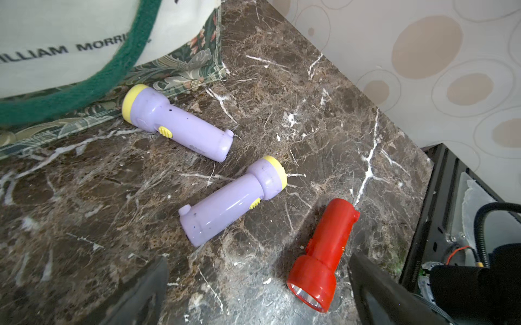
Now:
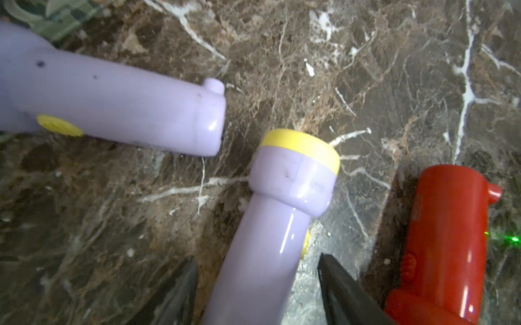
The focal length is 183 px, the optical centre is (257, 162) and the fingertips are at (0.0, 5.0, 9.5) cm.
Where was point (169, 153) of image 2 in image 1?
[199, 157]
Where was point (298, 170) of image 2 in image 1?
[267, 168]
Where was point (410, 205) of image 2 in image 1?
[320, 220]
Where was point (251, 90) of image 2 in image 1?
[246, 140]
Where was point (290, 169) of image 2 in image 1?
[264, 166]
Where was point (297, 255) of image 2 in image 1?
[249, 204]
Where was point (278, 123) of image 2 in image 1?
[256, 158]
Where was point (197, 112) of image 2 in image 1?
[220, 141]
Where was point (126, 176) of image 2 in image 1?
[177, 162]
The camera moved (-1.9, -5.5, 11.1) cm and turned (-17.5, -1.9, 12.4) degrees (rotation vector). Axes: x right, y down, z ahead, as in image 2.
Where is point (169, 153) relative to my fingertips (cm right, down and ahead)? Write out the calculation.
Same point in image 1: (199, 157)
Lens distortion: small
Corrected for the turn = (199, 157) rotated by (17.5, 1.9, -12.4) degrees = (197, 112)
Parallax in y = 112 - 153 = -41 px
Pixels from centre = 112 - 162 = -50 px
Depth = (focal length · move down - pixels from centre · move ahead) / parallax = (183 · (-5.5) - (-50) · 11.1) / (-41) = (-1006.5 - (-555)) / (-41) = -451.5 / (-41) = 11.0 cm
Right of the camera = (x - centre x) · depth / focal length = (169 - 257) · 11.0 / 183 = -5.3 cm
Down from the camera = (y - centre y) · depth / focal length = (153 - 162) · 11.0 / 183 = -0.5 cm
From the fingertips = (right, down, depth) - fingertips = (-5.3, -0.5, 11.0) - (0.0, 5.0, 9.5) = (-5.3, -5.5, 1.5) cm
Is that point where the fingertips would close? no
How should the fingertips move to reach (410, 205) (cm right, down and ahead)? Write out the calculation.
Same point in image 1: (320, 220)
Lens distortion: small
Corrected for the turn = (320, 220) rotated by (17.5, 1.9, -12.4) degrees = (329, 148)
Parallax in x = 329 - 410 = -81 px
Pixels from centre = 329 - 257 = 72 px
Depth = (focal length · move right - pixels from centre · move ahead) / parallax = (183 · (-1.9) - 72 · 11.1) / (-81) = (-347.7 - 799.2) / (-81) = -1146.9 / (-81) = 14.2 cm
Right of the camera = (x - centre x) · depth / focal length = (410 - 257) · 14.2 / 183 = 11.9 cm
Down from the camera = (y - centre y) · depth / focal length = (205 - 162) · 14.2 / 183 = 3.3 cm
From the fingertips = (right, down, depth) - fingertips = (11.9, 3.3, 14.2) - (0.0, 5.0, 9.5) = (11.9, -1.7, 4.7) cm
Is that point where the fingertips would close? no
